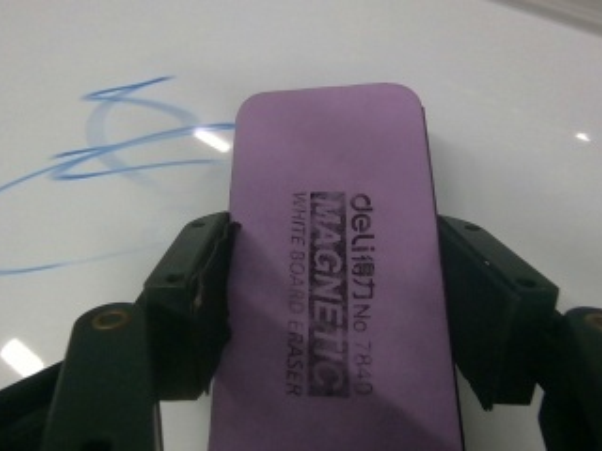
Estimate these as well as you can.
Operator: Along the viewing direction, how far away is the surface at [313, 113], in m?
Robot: ~0.096 meters.
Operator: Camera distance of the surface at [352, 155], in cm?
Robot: ~9.1 centimeters.
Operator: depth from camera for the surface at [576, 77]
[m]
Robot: ~0.145 meters.
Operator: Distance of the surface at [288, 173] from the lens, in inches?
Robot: ~3.6 inches.
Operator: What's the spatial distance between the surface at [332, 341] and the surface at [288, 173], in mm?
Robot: ~37 millimeters.
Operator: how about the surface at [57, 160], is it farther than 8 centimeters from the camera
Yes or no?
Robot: Yes.
